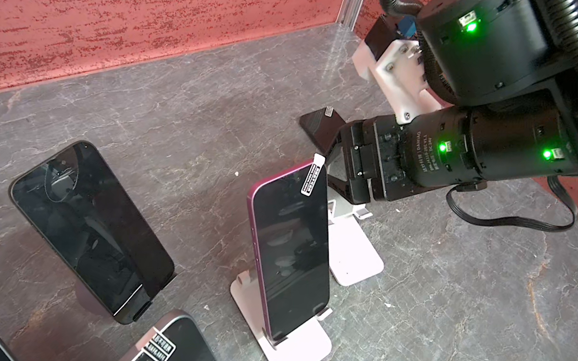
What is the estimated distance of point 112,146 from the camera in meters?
0.434

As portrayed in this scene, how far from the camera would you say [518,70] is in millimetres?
186

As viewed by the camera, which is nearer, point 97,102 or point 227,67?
point 97,102

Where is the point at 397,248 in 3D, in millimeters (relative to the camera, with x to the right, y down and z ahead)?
(139, 84, 436)

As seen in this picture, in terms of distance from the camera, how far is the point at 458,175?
24.6 cm

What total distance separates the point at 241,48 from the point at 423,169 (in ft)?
1.627

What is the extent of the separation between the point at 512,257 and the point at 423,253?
0.431 ft

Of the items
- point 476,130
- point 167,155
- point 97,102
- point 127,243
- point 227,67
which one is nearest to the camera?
point 476,130

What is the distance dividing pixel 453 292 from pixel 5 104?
25.61 inches

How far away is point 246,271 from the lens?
34.3 cm

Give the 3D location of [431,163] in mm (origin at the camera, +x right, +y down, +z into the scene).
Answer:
(106, -11, 257)

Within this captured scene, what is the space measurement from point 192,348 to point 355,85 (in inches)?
22.75

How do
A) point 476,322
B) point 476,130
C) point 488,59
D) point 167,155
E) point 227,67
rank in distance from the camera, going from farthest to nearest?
1. point 227,67
2. point 167,155
3. point 476,322
4. point 476,130
5. point 488,59

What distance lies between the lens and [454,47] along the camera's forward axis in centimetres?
19.2

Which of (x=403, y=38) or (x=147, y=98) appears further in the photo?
(x=147, y=98)

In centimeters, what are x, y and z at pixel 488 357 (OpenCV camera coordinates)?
(21.9, 18.4, 37.2)

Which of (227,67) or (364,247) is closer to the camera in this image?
(364,247)

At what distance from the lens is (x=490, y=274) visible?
17.51 inches

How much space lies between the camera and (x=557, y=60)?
0.588ft

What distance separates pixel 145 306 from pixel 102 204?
9.7cm

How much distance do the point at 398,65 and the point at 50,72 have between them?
1.728 ft

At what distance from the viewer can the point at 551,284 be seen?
457mm

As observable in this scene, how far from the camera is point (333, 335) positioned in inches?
13.62
